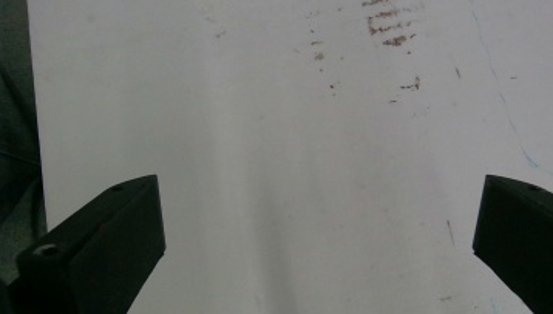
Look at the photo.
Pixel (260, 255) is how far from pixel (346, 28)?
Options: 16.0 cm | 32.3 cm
16.0 cm
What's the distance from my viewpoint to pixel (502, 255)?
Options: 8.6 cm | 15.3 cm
8.6 cm
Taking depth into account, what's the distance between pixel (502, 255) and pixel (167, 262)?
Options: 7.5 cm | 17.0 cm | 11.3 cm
17.0 cm
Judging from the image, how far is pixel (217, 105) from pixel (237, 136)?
2.4 cm
